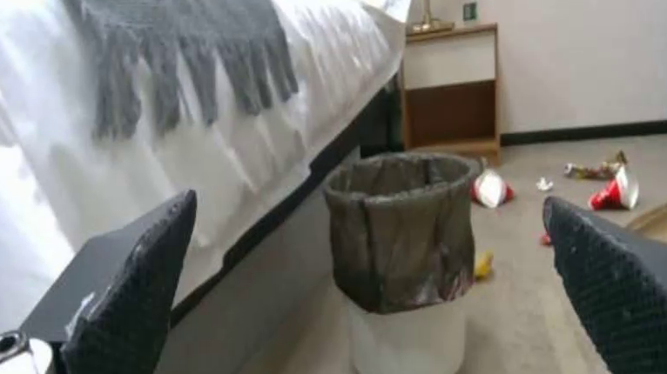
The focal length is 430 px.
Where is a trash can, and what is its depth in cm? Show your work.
Location: (401, 228)
Endpoints: (333, 269), (472, 277)
Size in the image = √((472 − 333)² + (277 − 269)²) = 139 px
True size ≈ 21.1 cm
Depth = focal length × true size / size in the image = 430 × 21.1 / 139 = 65.3 cm
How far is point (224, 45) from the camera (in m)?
0.58
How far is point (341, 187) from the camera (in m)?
0.77
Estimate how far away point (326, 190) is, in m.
0.67
